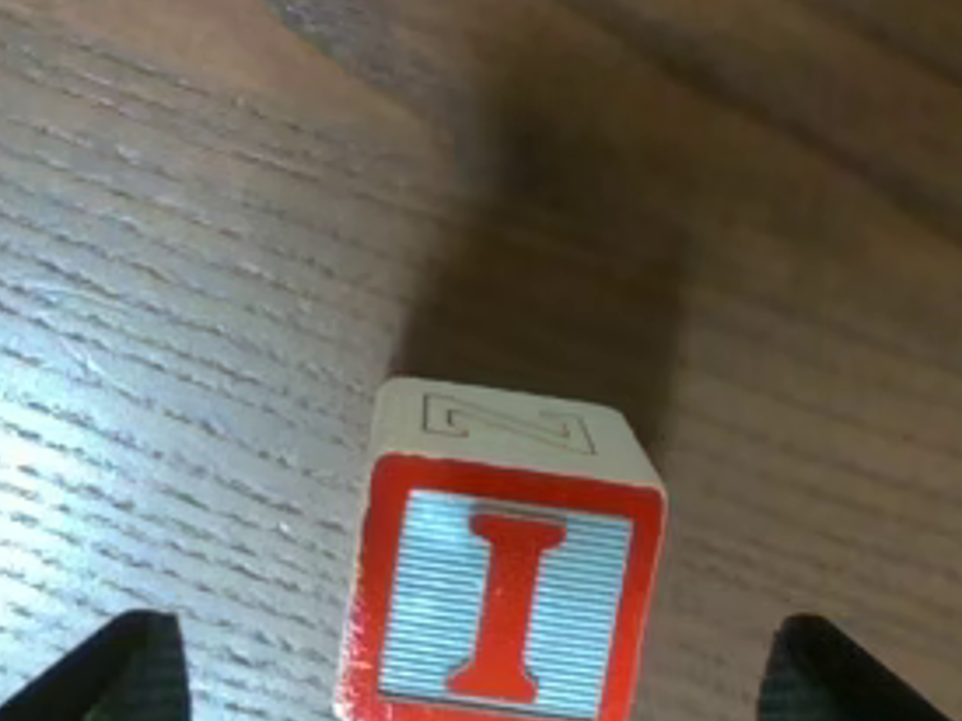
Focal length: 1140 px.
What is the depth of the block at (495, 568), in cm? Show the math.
Actual size ≈ 2.9 cm
Endpoints: (359, 550), (650, 590)
Apparent size = sqrt((650 - 359)^2 + (590 - 550)^2) = 294 px
Depth = focal length * actual size / apparent size = 1140 * 2.9 / 294 = 11.2 cm
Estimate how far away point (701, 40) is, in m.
0.14
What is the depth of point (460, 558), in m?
0.11
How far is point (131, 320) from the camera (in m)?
0.14
